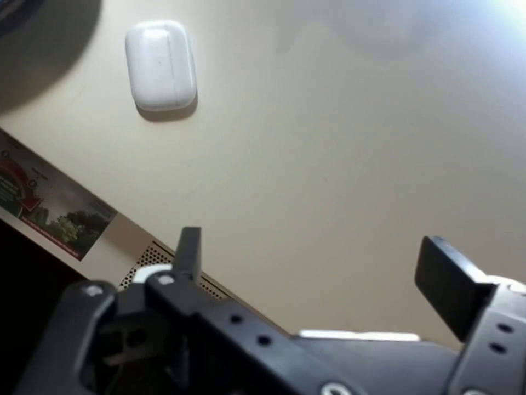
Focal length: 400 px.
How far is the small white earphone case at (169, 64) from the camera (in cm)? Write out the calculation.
Actual span: about 5.4 cm
Edges: (128, 70), (193, 61)
Span in the image = sqrt((193 - 128)^2 + (70 - 61)^2) = 66 px
Distance = focal length * actual span / span in the image = 400 * 5.4 / 66 = 32.7 cm
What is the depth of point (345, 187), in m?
0.370
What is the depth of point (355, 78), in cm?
36.4
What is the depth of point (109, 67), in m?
0.342
